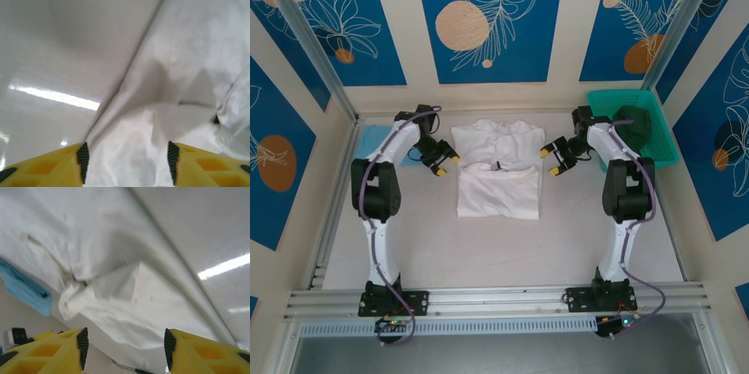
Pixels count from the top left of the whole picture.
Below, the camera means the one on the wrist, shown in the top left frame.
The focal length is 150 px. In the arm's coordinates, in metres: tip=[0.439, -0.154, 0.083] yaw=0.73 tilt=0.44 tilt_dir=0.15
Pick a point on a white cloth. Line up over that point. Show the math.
White cloth: at (156, 117)
Going straight down, the gripper lands at: (101, 91)
Error right in the picture ~ 0.066 m
Error up in the picture ~ -0.066 m
Picture right, in the arm's axes = (cos(yaw), sin(yaw)) = (cos(0.73), sin(0.73)) = (0.745, 0.667)
Picture up, in the arm's axes = (-sin(yaw), cos(yaw)) = (-0.667, 0.745)
Move = error right * picture right + error up * picture up = 0.066 * (0.745, 0.667) + (-0.066) * (-0.667, 0.745) = (0.093, -0.005) m
Target = tip + move = (0.439, -0.154) + (0.093, -0.005) = (0.532, -0.159) m
Length of the move = sqrt(0.093**2 + (-0.005)**2) = 0.093 m
Lined up before moving (within 0.02 m)? 0.093 >= 0.02, so no
